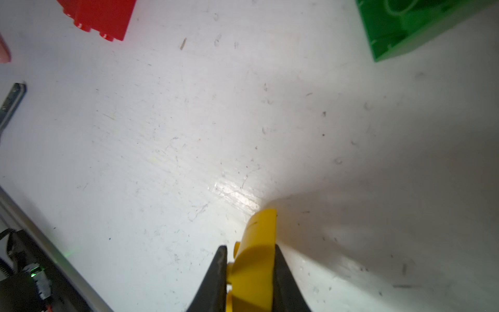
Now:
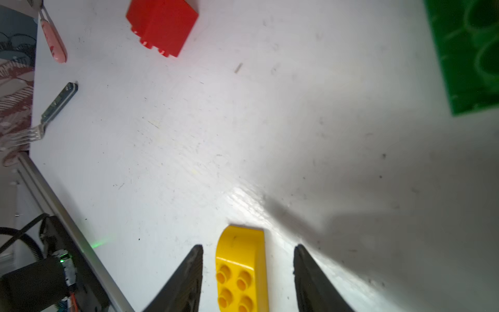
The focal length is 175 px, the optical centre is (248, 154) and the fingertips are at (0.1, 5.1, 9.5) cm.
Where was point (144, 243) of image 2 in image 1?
[115, 242]
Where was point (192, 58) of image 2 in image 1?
[137, 40]
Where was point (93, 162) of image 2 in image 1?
[53, 166]
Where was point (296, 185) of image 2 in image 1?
[249, 157]
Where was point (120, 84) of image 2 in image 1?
[70, 78]
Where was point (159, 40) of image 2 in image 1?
[98, 22]
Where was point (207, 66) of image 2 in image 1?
[153, 47]
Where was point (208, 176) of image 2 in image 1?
[168, 162]
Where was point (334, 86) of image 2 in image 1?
[273, 50]
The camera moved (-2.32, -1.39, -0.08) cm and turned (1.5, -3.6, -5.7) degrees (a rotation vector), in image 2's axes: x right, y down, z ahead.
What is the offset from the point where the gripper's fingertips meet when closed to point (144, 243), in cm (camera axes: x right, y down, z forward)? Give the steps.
Same point in image 1: (115, 242)
Lens distortion: small
Without the rotation = (115, 242) rotated by (-1.5, 3.6, 5.7) degrees = (122, 231)
Disparity in x = 122 - 144 = -22 px
Pixels from centre = 122 - 248 = -126 px
Depth = (focal length × move right - pixels from centre × move ahead) / disparity = (175 × (-2.32) - (-126) × (-0.08)) / (-22) = (-406 - 10.08) / (-22) = -416.08 / (-22) = 18.9 cm
Right of the camera ≈ -11.3 cm
Down from the camera ≈ 9.0 cm
Offset = (right, down, depth) - fingertips = (-11.3, 9.0, 18.9) - (0.1, 5.1, 9.5) = (-11.4, 3.9, 9.4) cm
Would the fingertips close on that exact spot? no
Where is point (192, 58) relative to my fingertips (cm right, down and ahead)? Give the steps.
Same point in image 1: (137, 40)
Lens distortion: small
Without the rotation = (137, 40) rotated by (-1.5, 3.6, 5.7) degrees = (164, 41)
Disparity in x = 164 - 192 = -28 px
Pixels from centre = 164 - 248 = -84 px
Depth = (focal length × move right - pixels from centre × move ahead) / disparity = (175 × (-2.32) - (-84) × (-0.08)) / (-28) = (-406 - 6.72) / (-28) = -412.72 / (-28) = 14.7 cm
Right of the camera ≈ -4.7 cm
Down from the camera ≈ -7.4 cm
Offset = (right, down, depth) - fingertips = (-4.7, -7.4, 14.7) - (0.1, 5.1, 9.5) = (-4.8, -12.5, 5.2) cm
Would the fingertips close on that exact spot? no
